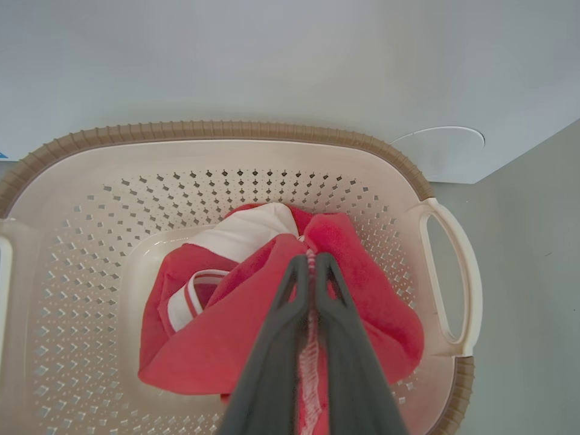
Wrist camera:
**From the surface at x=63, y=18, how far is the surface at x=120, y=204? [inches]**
5.6 inches

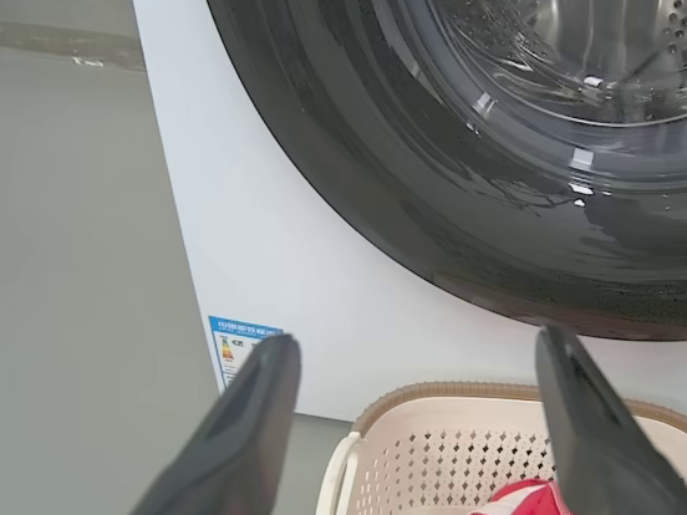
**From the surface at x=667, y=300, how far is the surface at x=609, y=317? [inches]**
1.5 inches

